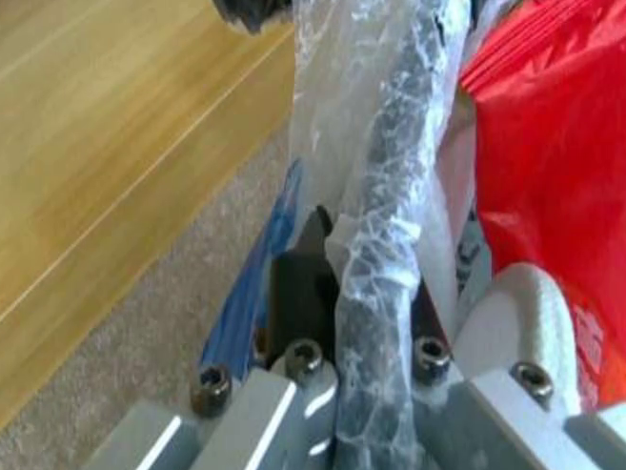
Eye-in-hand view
the red wrapper at pixel (570, 130) z distance from camera = 6.3 in
camera range to pixel (15, 255) = 10.8 in
more distant: pixel (228, 461) or pixel (302, 273) = pixel (302, 273)
depth at pixel (237, 181) = 16.5 in
pixel (582, 199) depth value = 6.5 in
pixel (64, 253) z-depth = 11.0 in
3D distance between pixel (302, 273) and the red wrapper at pixel (570, 130) = 4.1 in
measured depth of pixel (427, 114) = 4.8 in
